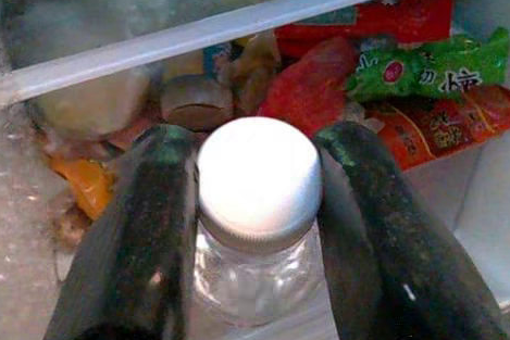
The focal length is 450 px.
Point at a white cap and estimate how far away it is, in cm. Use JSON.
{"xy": [260, 184], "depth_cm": 8.4}
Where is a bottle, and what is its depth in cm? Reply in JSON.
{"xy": [280, 266], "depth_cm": 10.2}
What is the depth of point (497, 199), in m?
0.595
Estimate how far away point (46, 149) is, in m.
0.429
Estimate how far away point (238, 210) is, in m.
0.082
